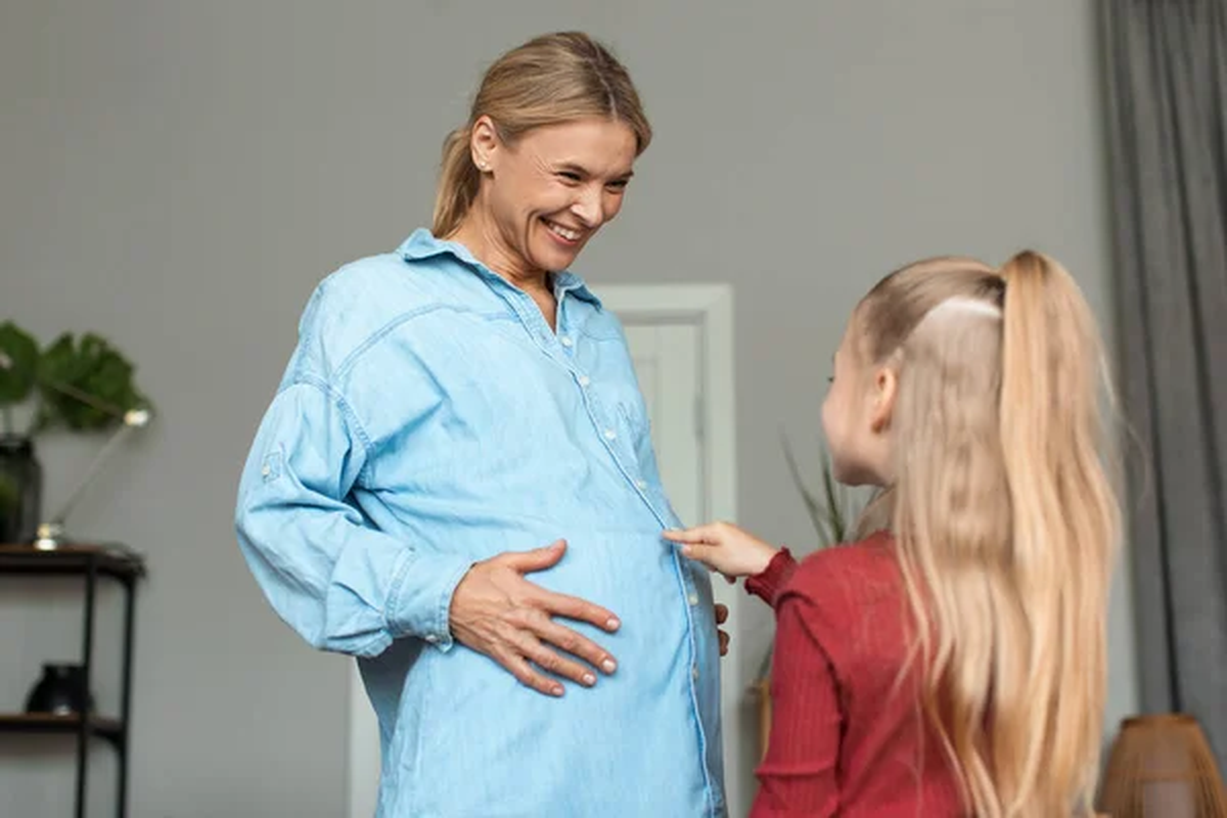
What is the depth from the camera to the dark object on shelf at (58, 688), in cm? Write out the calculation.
Opposite edges: (25, 700), (82, 700)
Physical span parallel to the image plane ≈ 14.8 cm
Apparent span = 82 - 25 = 57 px
Focal length ≈ 1650 px
Distance from the camera = focal length · physical span / apparent span = 1650 · 14.8 / 57 = 428.4 cm
